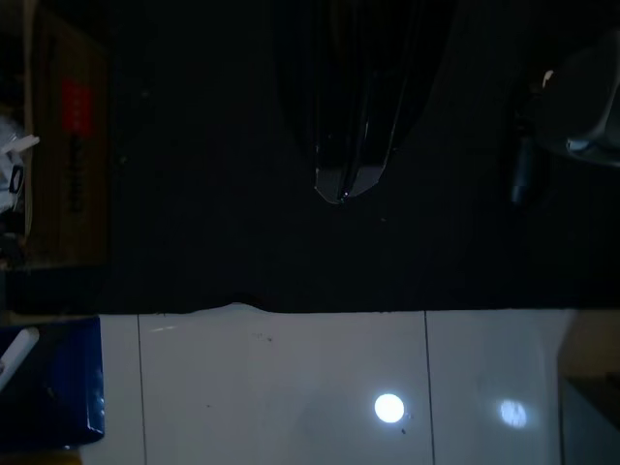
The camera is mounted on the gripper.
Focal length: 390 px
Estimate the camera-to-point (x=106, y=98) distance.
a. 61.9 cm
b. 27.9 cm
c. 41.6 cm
a. 61.9 cm
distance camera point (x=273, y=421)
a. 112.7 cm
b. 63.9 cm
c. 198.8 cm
b. 63.9 cm
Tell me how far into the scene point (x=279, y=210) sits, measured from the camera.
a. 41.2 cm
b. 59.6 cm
b. 59.6 cm
